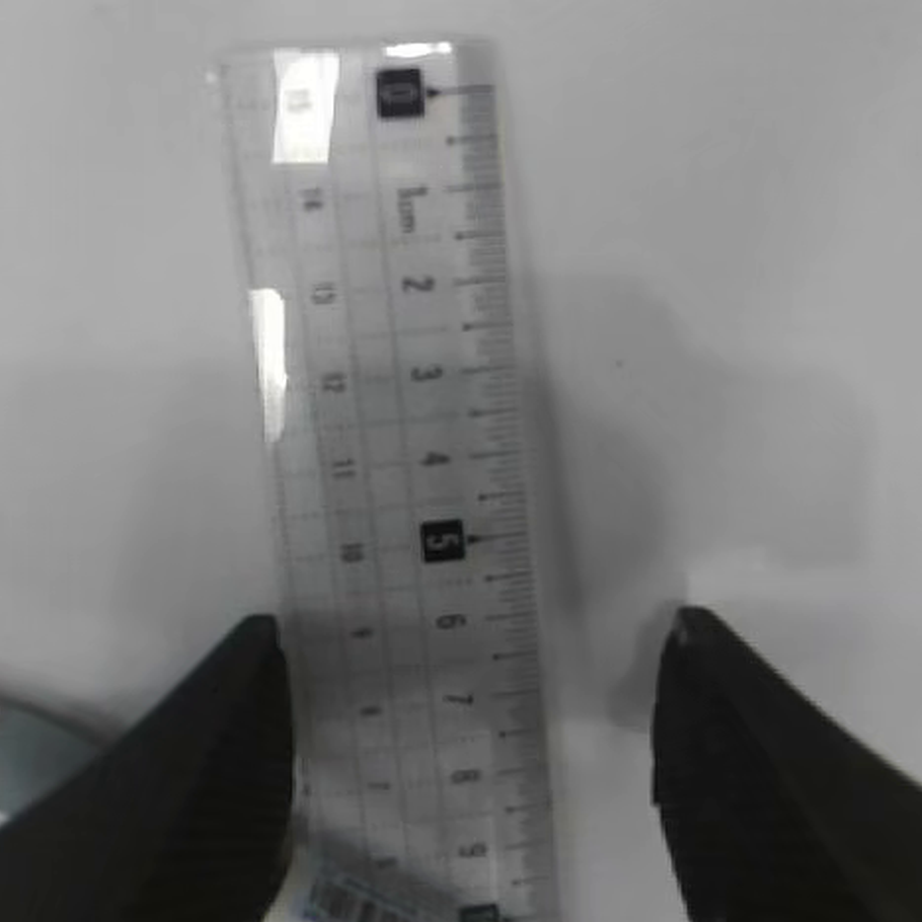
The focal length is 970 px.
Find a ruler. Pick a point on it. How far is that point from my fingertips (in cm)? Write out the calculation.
Where the fingertips would meet: pixel (469, 639), depth ≈ 12.1 cm
Ruler: pixel (362, 147), depth ≈ 10.9 cm
Forward = object depth − fingertip depth = 10.9 − 12.1 = -1.2 cm
Right of the fingertips ≈ -1.2 cm
Down from the fingertips ≈ -5.8 cm
Straight-line distance = √(forward² + right² + down²) = √((-1.2)² + (-1.2)² + (-5.8)²) = 6.0 cm
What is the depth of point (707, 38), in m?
0.107
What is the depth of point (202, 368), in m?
0.116
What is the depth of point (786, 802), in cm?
8.0
